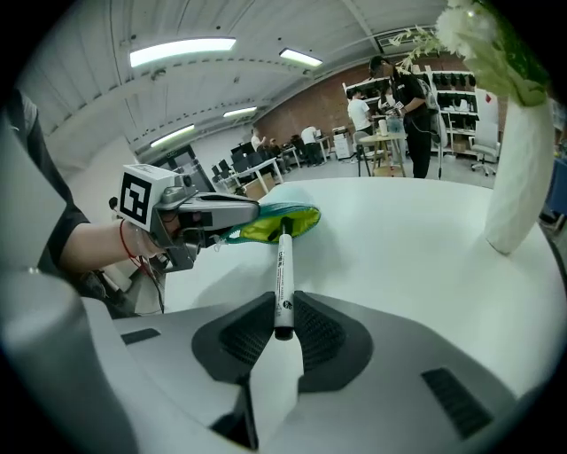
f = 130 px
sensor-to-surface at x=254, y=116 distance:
4.9 metres.
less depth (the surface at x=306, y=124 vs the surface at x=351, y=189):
The surface at x=351, y=189.
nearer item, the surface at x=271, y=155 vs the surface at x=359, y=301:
The surface at x=359, y=301.
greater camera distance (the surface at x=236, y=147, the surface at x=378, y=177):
The surface at x=236, y=147.
